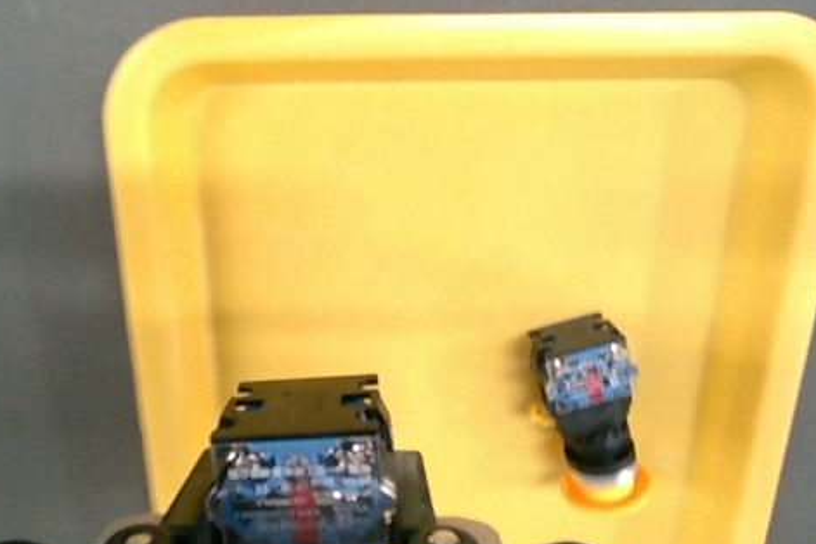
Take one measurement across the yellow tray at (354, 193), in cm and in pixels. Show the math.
True span ≈ 27.2 cm
Edges: (112, 185), (808, 342)
Apparent span = sqrt((808 - 112)^2 + (342 - 185)^2) = 713 px
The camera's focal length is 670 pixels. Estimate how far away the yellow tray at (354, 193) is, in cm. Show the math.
Distance from the camera = focal length * true span / apparent span = 670 * 27.2 / 713 = 25.6 cm
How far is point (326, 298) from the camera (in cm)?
28.2
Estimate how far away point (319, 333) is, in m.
0.29
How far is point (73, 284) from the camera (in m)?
0.28
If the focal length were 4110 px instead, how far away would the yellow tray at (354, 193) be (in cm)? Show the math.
Distance from the camera = focal length * true span / apparent span = 4110 * 27.2 / 713 = 156.8 cm
